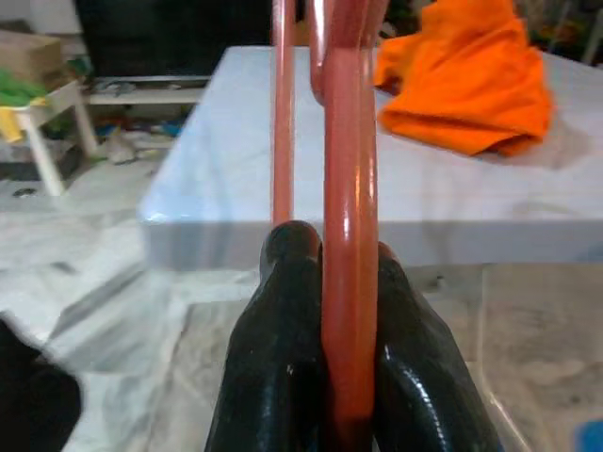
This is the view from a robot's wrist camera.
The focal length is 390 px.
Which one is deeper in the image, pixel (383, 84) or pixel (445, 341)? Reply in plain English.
The more distant is pixel (383, 84).

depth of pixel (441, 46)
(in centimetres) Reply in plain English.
About 37.8 cm.

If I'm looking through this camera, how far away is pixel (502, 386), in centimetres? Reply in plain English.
About 95.7 cm.

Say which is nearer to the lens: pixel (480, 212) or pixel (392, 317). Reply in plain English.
Pretty sure it's pixel (392, 317).

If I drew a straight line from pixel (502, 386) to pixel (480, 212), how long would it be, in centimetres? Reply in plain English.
Best guess: 88.8 cm.

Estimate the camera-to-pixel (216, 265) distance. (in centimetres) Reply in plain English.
That's 25.4 cm.

